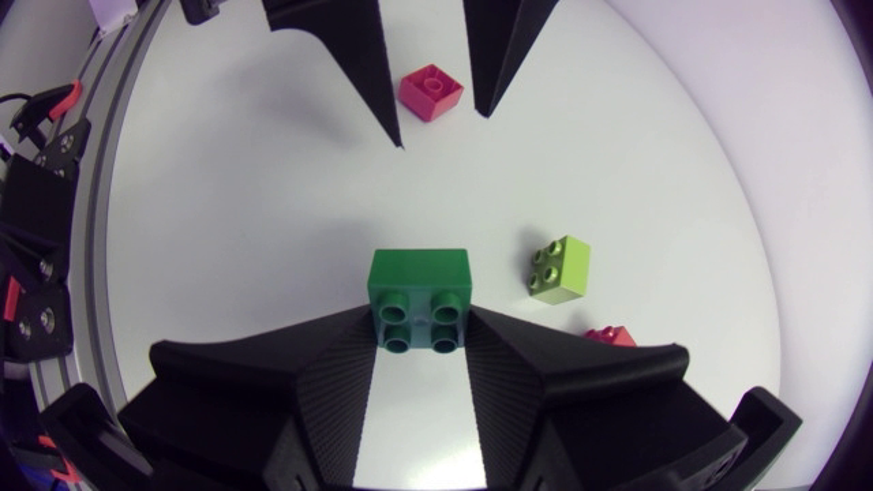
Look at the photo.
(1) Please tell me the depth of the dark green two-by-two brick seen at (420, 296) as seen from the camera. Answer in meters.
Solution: 0.100 m
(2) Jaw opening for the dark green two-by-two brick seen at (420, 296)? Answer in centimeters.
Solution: 3.3 cm
